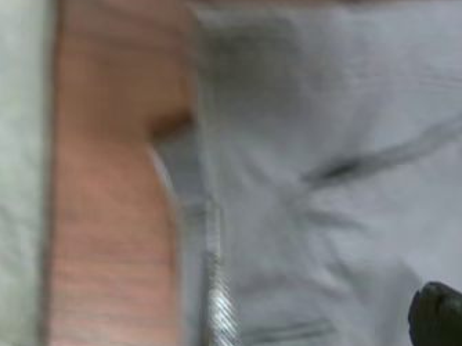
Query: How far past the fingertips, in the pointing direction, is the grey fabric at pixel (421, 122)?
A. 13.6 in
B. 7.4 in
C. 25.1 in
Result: B
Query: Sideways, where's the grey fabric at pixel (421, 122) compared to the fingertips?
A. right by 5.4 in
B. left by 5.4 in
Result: A
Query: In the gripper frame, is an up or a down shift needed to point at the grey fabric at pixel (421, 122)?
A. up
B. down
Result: B
